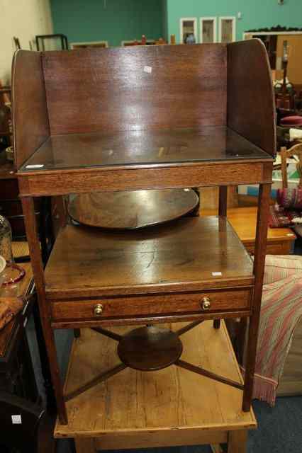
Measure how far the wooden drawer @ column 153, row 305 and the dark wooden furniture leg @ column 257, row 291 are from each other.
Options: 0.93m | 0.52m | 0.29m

0.29m

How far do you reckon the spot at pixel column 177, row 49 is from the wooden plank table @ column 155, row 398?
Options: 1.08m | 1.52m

1.08m

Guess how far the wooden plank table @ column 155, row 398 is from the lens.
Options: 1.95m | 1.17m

1.95m

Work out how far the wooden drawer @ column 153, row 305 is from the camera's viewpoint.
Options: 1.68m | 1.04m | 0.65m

1.68m

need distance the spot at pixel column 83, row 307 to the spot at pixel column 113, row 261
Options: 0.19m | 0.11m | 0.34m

0.19m

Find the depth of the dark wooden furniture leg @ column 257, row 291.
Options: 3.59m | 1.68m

1.68m

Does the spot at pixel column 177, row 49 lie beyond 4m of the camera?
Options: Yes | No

No

